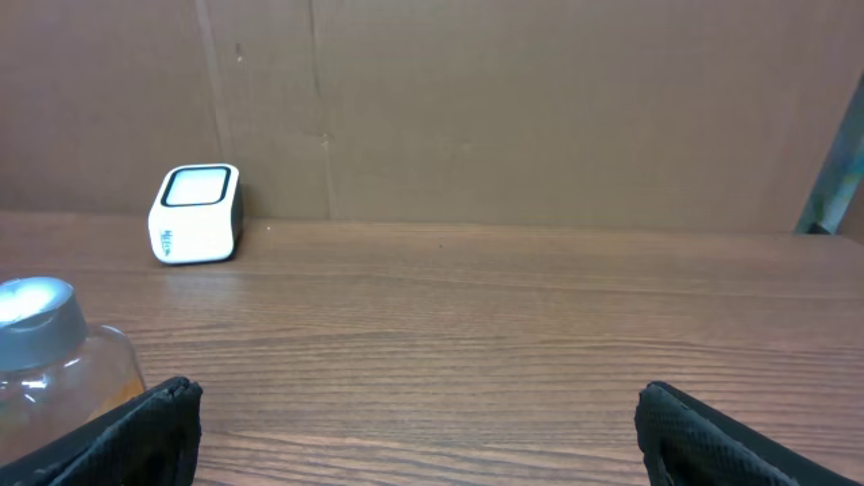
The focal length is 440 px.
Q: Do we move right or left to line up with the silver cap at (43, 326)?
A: I'd say left.
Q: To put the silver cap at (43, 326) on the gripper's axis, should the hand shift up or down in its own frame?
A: Move down.
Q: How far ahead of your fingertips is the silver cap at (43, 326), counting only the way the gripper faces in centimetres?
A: The silver cap at (43, 326) is 6.4 cm ahead.
